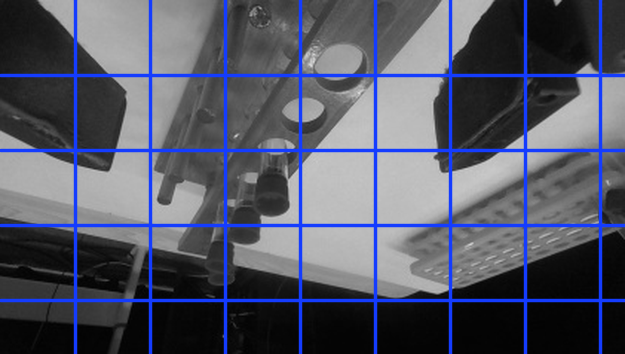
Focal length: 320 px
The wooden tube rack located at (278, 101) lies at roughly 0.15 metres from the camera.
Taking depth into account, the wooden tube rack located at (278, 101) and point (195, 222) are 0.12 metres apart.
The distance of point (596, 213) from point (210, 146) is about 0.40 metres.
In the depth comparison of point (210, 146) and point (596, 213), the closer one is point (210, 146).
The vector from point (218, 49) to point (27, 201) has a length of 0.32 metres.
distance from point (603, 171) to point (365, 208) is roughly 0.23 metres
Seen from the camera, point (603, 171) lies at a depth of 0.31 metres.
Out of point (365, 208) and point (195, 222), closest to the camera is point (195, 222).
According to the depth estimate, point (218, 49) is 0.20 metres from the camera.
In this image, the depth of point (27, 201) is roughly 0.36 metres.
